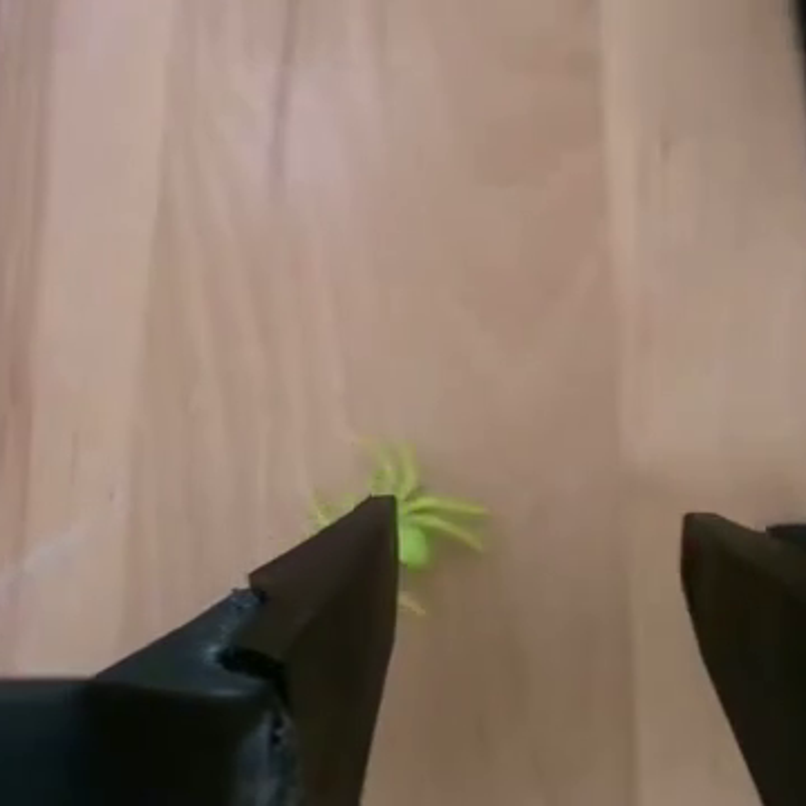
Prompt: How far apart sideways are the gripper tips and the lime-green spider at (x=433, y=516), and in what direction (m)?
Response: 0.016 m left

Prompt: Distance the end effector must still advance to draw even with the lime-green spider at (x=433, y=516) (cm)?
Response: 1.3 cm

